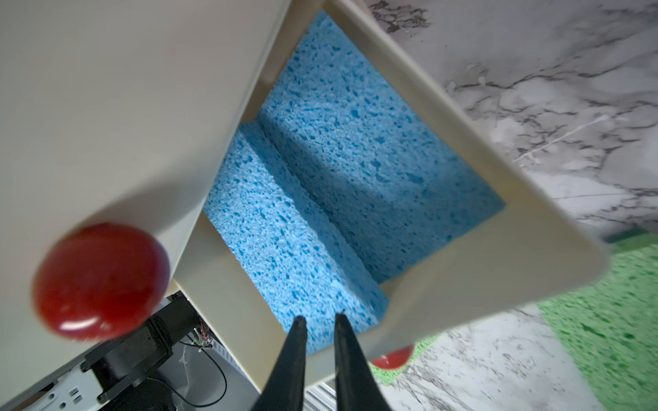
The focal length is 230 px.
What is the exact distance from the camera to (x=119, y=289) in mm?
61

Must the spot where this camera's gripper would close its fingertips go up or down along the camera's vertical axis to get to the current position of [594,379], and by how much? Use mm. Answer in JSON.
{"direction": "down", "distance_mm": 64}

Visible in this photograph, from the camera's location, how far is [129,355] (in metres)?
0.350

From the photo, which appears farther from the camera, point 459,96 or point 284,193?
point 459,96

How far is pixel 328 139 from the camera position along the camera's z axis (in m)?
0.121

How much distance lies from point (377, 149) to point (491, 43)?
0.122 metres

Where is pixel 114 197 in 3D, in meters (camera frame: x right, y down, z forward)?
(-0.057, -0.001, 0.064)

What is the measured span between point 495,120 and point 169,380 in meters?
0.869

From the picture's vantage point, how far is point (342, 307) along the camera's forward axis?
0.403 feet

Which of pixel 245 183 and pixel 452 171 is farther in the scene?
pixel 245 183

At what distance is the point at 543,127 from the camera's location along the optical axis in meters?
0.152

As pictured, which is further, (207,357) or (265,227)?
(207,357)

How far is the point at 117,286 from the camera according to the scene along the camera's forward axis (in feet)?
0.200

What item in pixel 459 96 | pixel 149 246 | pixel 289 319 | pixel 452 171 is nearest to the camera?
pixel 149 246

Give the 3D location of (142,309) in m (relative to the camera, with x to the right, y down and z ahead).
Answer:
(-0.052, 0.030, 0.067)

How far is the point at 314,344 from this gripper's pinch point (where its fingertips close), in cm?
5.5

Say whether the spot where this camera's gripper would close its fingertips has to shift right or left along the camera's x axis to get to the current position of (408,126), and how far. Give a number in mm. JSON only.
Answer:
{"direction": "right", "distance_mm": 39}

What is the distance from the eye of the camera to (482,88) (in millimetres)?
162

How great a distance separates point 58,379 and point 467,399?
0.494 metres

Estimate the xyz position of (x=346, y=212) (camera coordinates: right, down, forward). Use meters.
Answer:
(0.015, 0.007, 0.130)

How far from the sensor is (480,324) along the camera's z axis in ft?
0.661

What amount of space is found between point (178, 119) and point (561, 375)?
299 millimetres

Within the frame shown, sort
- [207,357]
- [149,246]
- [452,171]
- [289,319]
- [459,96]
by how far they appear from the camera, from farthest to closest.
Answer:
[207,357]
[459,96]
[289,319]
[452,171]
[149,246]

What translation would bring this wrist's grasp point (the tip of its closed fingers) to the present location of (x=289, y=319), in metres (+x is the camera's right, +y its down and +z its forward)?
(-0.020, 0.019, 0.049)

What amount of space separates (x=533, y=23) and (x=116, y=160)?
0.727 feet

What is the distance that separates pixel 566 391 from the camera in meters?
0.184

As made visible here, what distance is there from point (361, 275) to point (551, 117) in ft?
0.514
